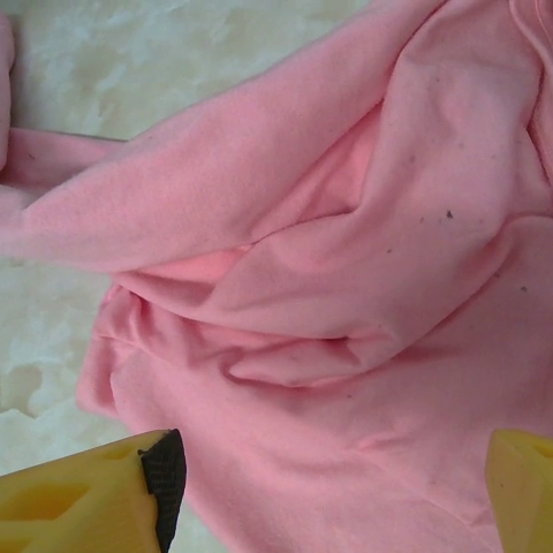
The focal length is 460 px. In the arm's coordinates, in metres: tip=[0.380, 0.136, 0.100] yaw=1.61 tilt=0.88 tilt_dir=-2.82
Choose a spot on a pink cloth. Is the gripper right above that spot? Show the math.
Pink cloth: pixel (376, 256)
Where the gripper would land: (407, 456)
Gap right in the picture ≈ -0.004 m
Gap up in the picture ≈ 0.073 m
Picture right, in the arm's axes = (cos(yaw), sin(yaw)) = (cos(1.61), sin(1.61)) = (-0.039, 0.999)
Picture up, in the arm's axes = (-sin(yaw), cos(yaw)) = (-0.999, -0.039)
Move = gap right · picture right + gap up · picture up = -0.004 · (-0.039, 0.999) + 0.073 · (-0.999, -0.039) = (-0.073, -0.007) m
New position = tip + move = (0.380, 0.136) + (-0.073, -0.007) = (0.307, 0.129) m
Length of the move = √((-0.073)² + (-0.007)²) = 0.073 m
Lined up (within 0.02 m)? 0.073 ≥ 0.02, so no
